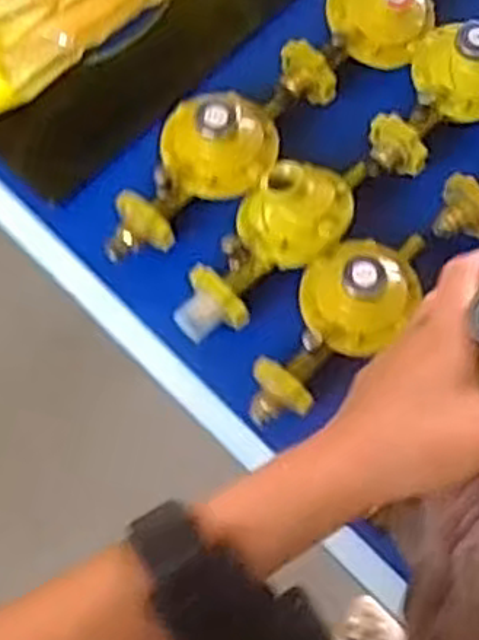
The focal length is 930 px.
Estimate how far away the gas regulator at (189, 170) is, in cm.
66.1
